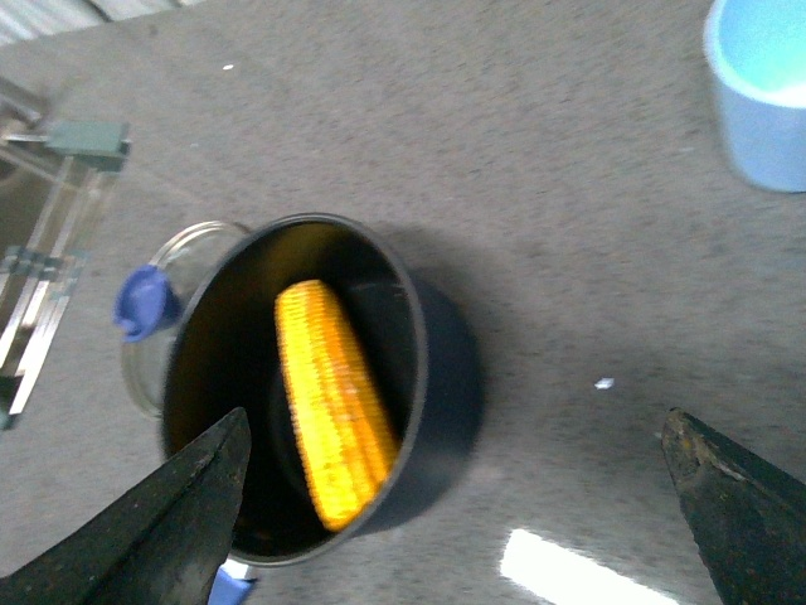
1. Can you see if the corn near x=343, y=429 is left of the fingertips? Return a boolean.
True
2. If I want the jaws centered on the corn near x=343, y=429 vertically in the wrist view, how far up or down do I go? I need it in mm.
112 down
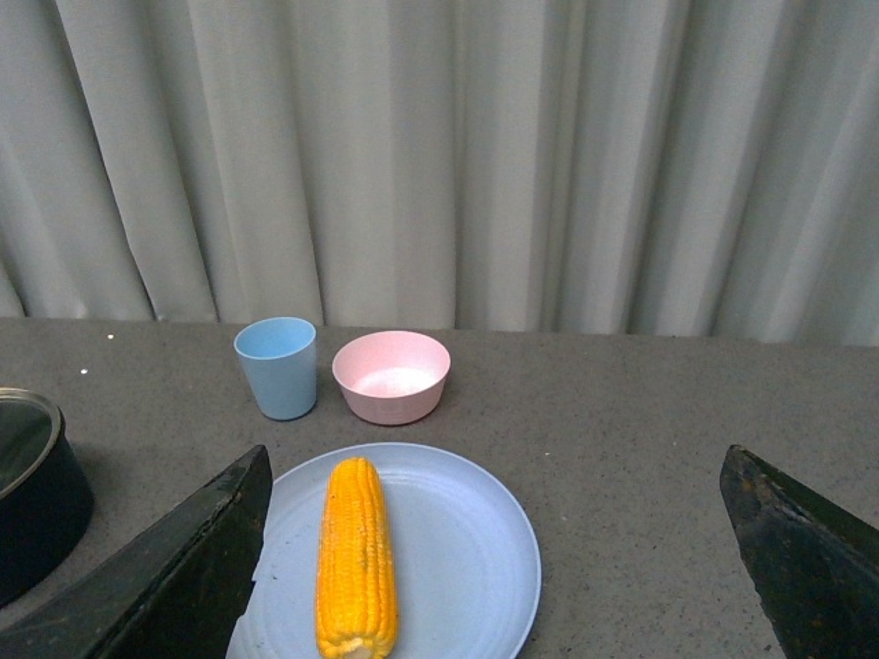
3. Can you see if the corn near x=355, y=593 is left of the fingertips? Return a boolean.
True
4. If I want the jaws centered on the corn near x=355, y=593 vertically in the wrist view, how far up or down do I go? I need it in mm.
231 down
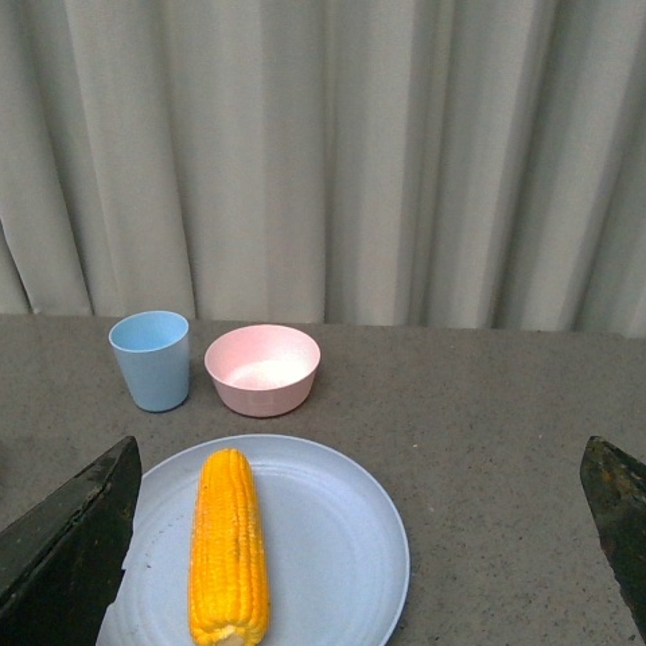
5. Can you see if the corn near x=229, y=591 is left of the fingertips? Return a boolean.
True
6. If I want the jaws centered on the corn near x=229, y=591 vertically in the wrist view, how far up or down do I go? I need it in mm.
232 down
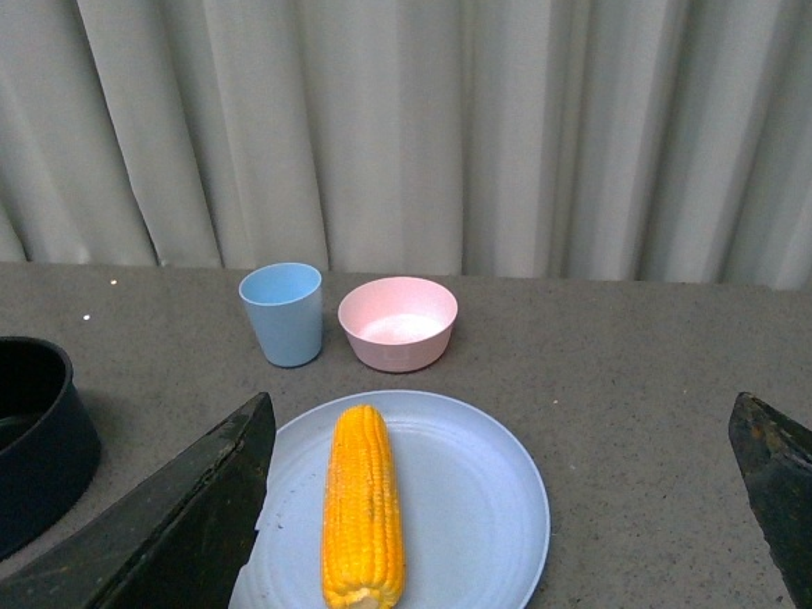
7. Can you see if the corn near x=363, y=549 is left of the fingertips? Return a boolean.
True
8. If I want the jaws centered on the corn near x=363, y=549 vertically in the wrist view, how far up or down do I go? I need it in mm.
232 down
